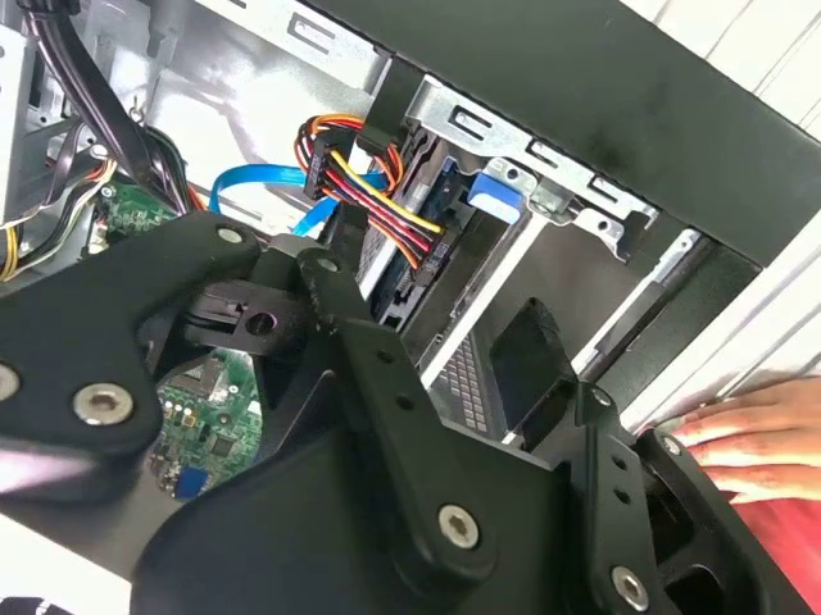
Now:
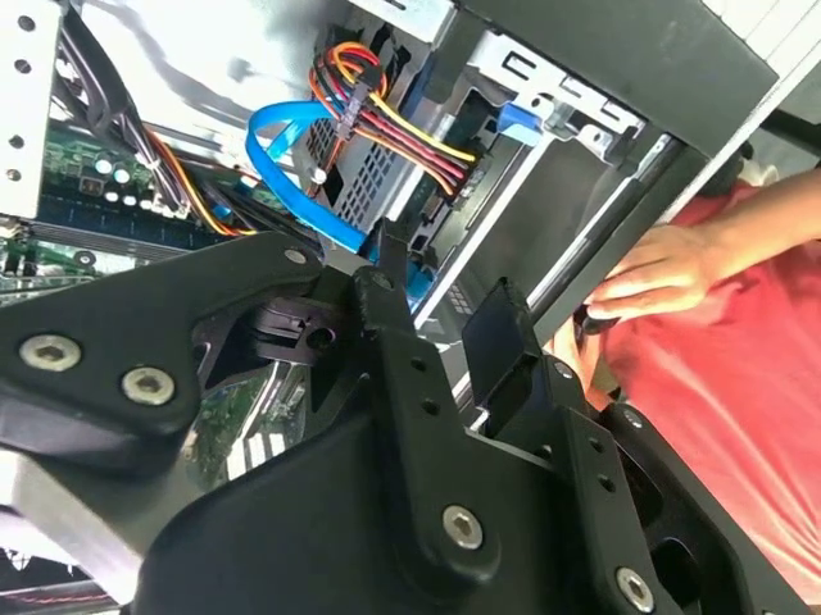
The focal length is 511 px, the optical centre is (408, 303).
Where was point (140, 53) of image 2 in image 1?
[225, 136]
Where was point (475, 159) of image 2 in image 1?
[441, 231]
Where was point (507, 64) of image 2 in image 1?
[454, 120]
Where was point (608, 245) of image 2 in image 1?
[628, 358]
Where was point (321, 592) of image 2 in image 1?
on the gripper
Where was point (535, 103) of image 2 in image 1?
[512, 174]
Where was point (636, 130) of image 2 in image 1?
[648, 218]
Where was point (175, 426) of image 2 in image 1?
on the gripper
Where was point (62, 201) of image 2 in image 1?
hidden
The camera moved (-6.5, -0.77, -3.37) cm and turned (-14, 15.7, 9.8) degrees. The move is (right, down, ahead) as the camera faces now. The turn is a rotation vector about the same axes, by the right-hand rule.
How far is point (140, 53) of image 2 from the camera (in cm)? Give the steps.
Match in image 1: (225, 136)
Lens distortion: small
Without the rotation = (225, 136) rotated by (14, -15.7, -9.8) degrees = (-43, -3)
Shift in x = -43 - 140 = -183 px
Pixels from centre = -43 - 408 = -451 px
Depth = (focal length * move right - pixels from centre * move ahead) / shift = (511 * (-6.5) - (-451) * (-3.37)) / (-183) = (-3321.5 - 1519.87) / (-183) = -4841.37 / (-183) = 26.5 cm
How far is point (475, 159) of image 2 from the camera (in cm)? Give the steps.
Match in image 1: (441, 231)
Lens distortion: small
Without the rotation = (441, 231) rotated by (14, -15.7, -9.8) degrees = (271, 100)
Shift in x = 271 - 475 = -204 px
Pixels from centre = 271 - 408 = -137 px
Depth = (focal length * move right - pixels from centre * move ahead) / shift = (511 * (-6.5) - (-137) * (-3.37)) / (-204) = (-3321.5 - 461.69) / (-204) = -3783.19 / (-204) = 18.5 cm
